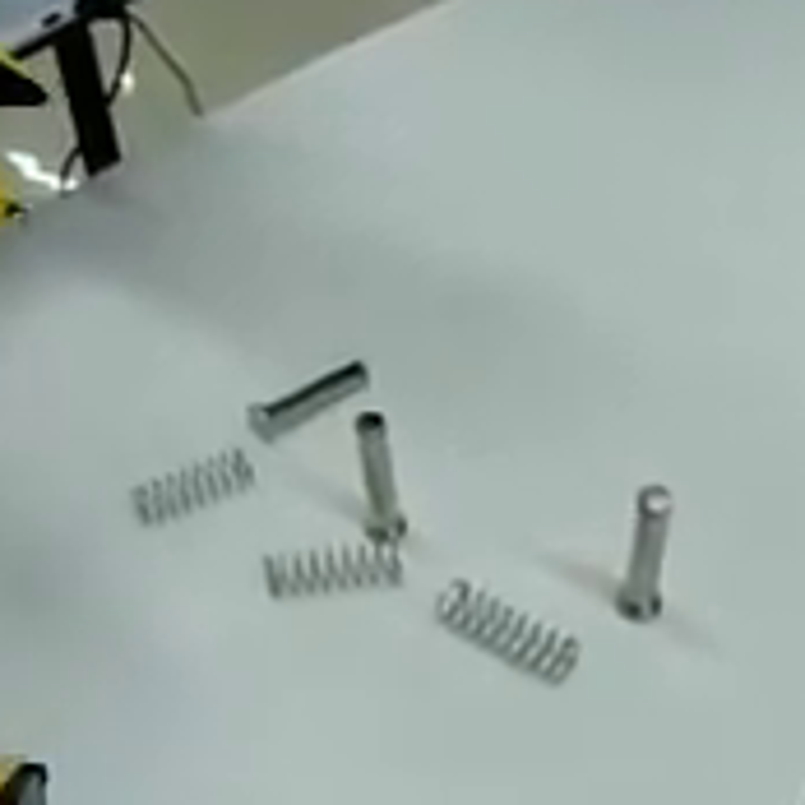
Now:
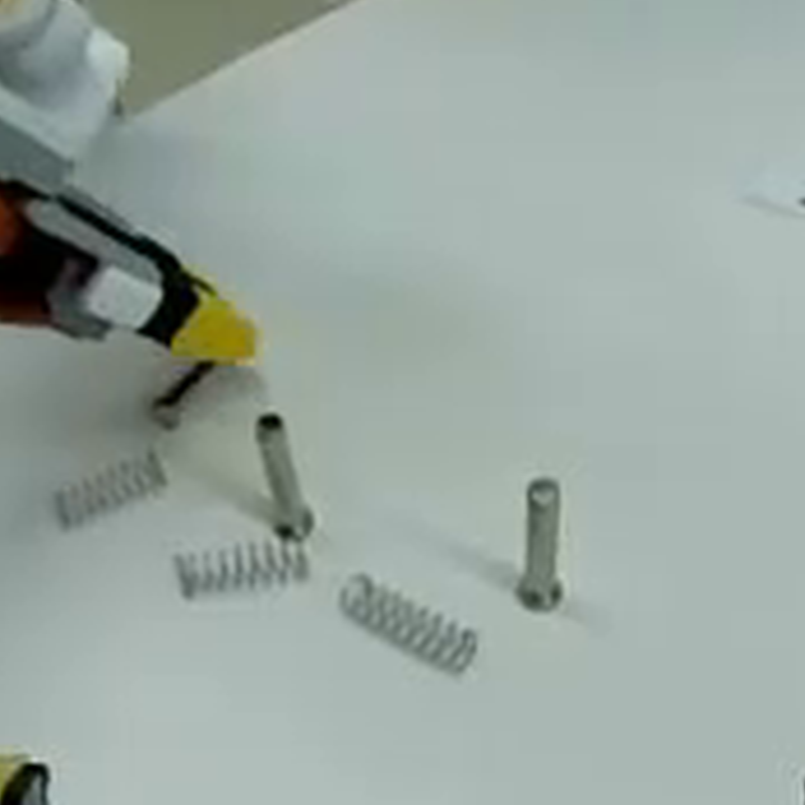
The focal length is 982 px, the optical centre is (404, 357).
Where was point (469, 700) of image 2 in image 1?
[562, 710]
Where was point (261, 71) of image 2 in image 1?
[340, 72]
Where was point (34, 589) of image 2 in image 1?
[110, 584]
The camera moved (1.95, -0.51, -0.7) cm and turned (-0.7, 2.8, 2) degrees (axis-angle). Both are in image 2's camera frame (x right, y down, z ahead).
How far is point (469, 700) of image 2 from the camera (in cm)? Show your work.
Same point in image 1: (562, 710)
Lens distortion: too large to triangulate
Estimated depth ≈ 32.6 cm
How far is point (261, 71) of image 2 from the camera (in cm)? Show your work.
Same point in image 1: (340, 72)
Lens distortion: too large to triangulate
Estimated depth ≈ 78.7 cm
